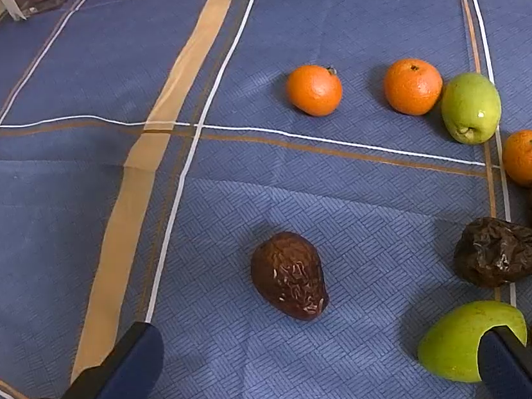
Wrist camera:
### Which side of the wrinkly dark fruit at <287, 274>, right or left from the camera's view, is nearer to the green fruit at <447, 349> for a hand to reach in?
right

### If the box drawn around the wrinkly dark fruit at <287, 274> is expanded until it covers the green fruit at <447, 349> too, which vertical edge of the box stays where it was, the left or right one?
left

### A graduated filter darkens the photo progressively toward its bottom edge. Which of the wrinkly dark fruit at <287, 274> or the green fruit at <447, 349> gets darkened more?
the green fruit

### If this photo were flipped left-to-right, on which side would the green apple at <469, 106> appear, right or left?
left

